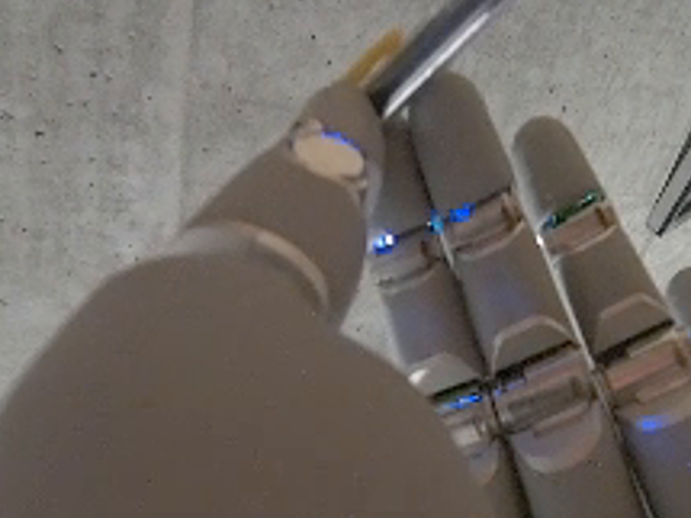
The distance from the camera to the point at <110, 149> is 987 millimetres.
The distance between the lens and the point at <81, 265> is 1039 millimetres.
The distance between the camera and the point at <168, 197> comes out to 1055 millimetres.
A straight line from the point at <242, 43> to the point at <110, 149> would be 211 millimetres long.
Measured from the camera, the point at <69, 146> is 961 millimetres away.
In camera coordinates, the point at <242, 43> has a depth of 1010 millimetres.
